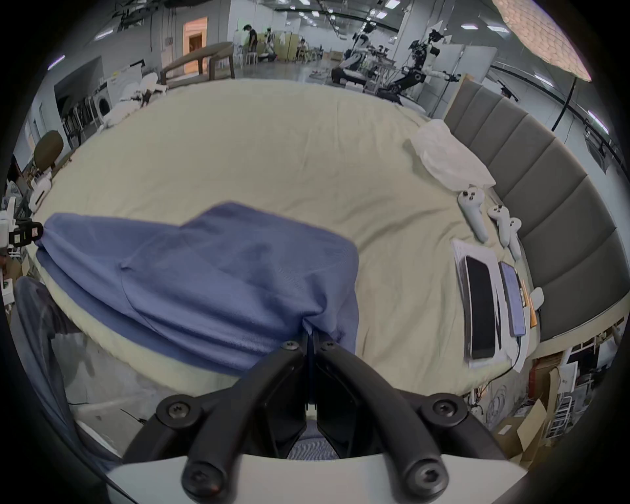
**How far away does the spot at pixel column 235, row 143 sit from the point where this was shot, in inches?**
11.8 inches

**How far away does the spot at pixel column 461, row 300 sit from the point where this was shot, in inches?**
8.3 inches

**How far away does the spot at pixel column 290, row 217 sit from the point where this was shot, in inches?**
9.1 inches

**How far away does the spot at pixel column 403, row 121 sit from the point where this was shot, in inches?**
21.4 inches

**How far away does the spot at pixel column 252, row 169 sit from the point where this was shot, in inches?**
10.5 inches

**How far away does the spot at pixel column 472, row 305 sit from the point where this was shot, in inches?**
8.0 inches

